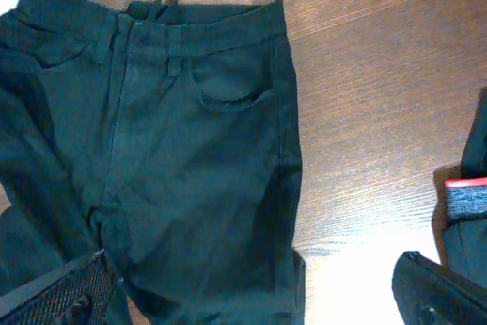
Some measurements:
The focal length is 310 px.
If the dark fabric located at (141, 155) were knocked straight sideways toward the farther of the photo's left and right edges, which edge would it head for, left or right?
Right
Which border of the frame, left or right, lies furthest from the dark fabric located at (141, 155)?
Right
